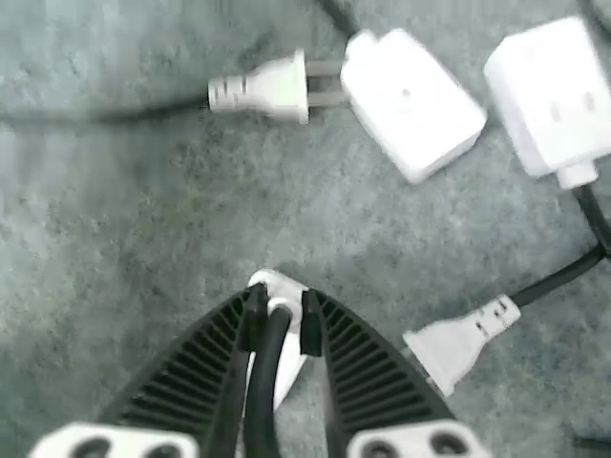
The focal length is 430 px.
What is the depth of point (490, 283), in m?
0.162
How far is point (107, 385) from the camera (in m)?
0.170
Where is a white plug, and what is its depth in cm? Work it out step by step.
Location: (410, 104)
Endpoints: (352, 40), (456, 157)
Apparent span = √((456 - 352)² + (157 - 40)²) = 157 px
Real span ≈ 5.8 cm
Distance from the camera = focal length · real span / apparent span = 430 · 5.8 / 157 = 15.9 cm
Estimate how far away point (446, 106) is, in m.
0.146
